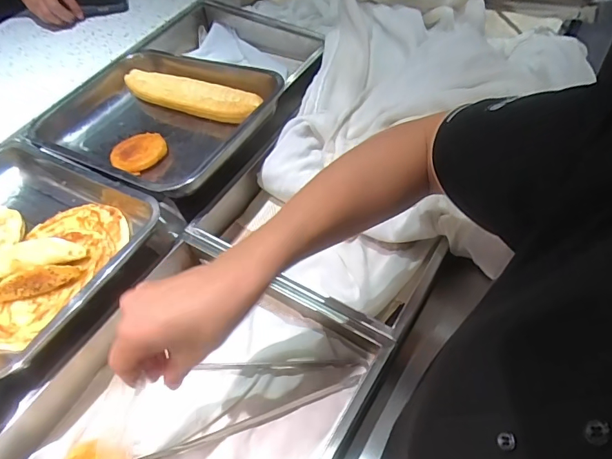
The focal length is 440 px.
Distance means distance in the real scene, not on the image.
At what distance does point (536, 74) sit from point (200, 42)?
0.62m

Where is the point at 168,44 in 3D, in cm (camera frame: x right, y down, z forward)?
(-25.9, -34.6, 85.9)

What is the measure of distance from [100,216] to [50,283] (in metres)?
0.11

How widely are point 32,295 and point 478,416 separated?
0.48 m

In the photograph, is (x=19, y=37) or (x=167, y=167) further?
(x=19, y=37)

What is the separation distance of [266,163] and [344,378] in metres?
0.32

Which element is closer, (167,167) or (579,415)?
(579,415)

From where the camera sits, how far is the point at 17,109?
2.606 feet

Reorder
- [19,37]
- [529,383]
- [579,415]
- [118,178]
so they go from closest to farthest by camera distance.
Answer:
1. [579,415]
2. [529,383]
3. [118,178]
4. [19,37]

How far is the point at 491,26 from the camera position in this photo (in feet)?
3.13

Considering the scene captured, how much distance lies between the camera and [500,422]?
21.7cm

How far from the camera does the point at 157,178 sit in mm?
626

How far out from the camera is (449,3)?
83.8cm

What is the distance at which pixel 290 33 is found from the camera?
2.738 feet

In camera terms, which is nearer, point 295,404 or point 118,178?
point 295,404

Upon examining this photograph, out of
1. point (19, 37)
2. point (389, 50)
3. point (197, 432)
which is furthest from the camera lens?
point (19, 37)

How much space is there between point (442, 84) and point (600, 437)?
0.53 meters

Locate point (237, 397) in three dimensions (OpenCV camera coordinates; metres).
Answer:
(-0.078, 0.195, 0.491)

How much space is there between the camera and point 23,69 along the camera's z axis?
0.83m

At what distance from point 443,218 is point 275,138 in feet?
0.89

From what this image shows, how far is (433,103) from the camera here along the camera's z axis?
603mm

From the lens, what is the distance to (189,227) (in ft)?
1.85

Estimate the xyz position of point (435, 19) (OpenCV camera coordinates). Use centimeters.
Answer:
(24.1, -38.6, 83.9)
